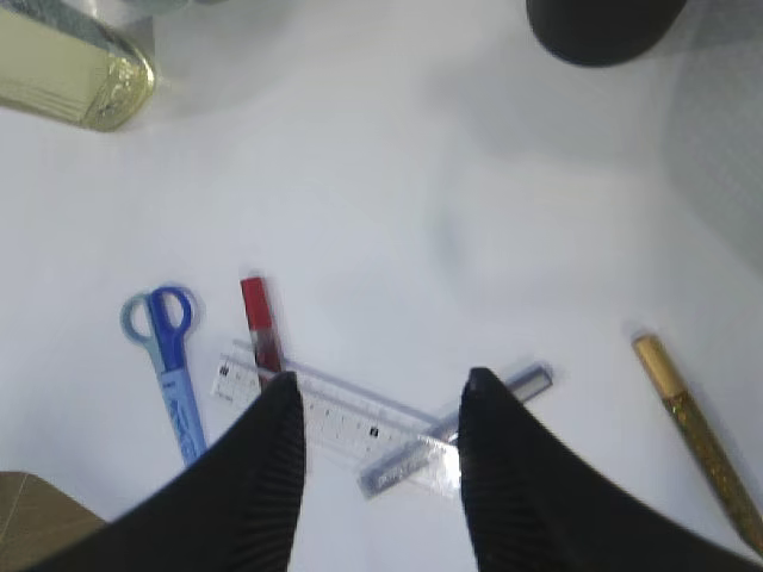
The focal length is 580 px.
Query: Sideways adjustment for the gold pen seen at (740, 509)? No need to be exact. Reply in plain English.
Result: The TCP must translate sideways to align with the gold pen seen at (740, 509), by 18 centimeters right.
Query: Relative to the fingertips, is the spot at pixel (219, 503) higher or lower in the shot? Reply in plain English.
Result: In the shot, the spot at pixel (219, 503) appears lower than the fingertips.
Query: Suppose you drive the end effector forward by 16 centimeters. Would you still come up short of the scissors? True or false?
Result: True.
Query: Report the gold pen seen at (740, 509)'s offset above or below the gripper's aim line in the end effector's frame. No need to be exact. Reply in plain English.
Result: The gripper's vertical error to the gold pen seen at (740, 509), expressed in its own frame, is 16 centimeters down.
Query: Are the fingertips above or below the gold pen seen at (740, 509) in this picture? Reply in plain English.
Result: The fingertips appear above the gold pen seen at (740, 509) in the picture.
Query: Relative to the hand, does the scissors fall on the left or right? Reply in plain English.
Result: From the hand's current position, the scissors are to the left.
